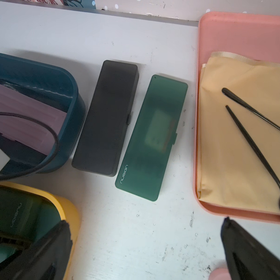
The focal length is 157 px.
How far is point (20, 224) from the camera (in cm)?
19.8
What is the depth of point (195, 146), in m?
0.265
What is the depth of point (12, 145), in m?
0.278
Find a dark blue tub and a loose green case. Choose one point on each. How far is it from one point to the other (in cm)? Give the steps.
Dark blue tub: at (5, 61), depth ≈ 27.4 cm
Loose green case: at (151, 138), depth ≈ 25.9 cm
Gap across the image ≈ 28.4 cm
Depth gap = 27.4 - 25.9 = 1.5 cm
Total distance = √(gap across the image² + depth gap²) = √(28.4² + 1.5²) = 28.4 cm
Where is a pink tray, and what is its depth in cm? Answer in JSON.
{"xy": [260, 31], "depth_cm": 33.6}
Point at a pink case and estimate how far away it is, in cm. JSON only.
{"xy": [24, 103], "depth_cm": 28.1}
